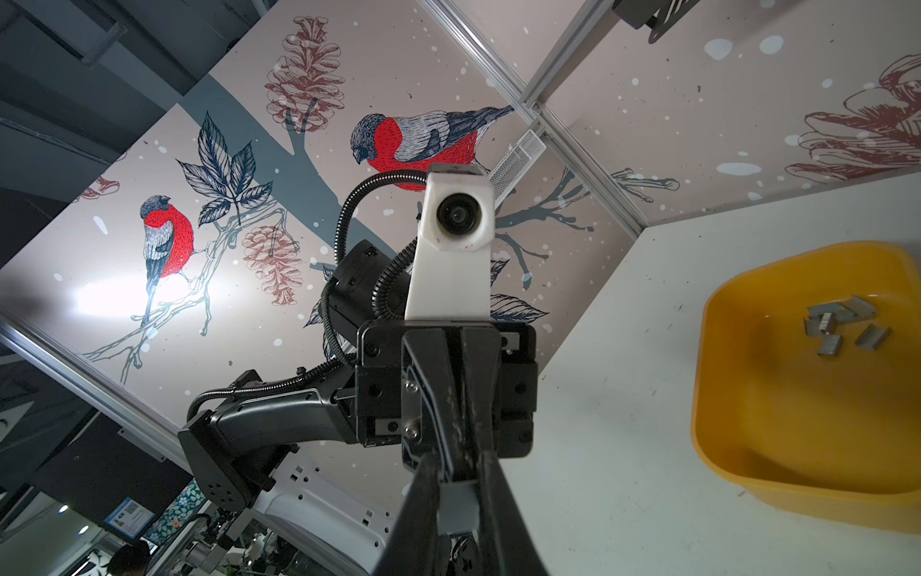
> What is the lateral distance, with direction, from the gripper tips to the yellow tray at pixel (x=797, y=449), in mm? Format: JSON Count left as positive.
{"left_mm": -319}
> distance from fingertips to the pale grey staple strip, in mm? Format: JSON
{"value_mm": 7}
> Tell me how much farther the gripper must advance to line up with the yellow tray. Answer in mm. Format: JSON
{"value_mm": 139}
